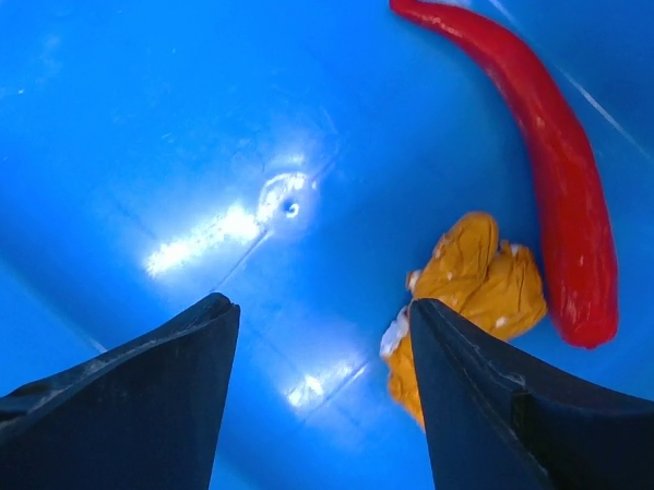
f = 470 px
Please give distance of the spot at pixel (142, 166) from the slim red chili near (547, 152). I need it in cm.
about 17.3 cm
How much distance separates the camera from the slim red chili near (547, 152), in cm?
about 17.7 cm
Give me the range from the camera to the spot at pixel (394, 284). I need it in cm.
about 21.3 cm
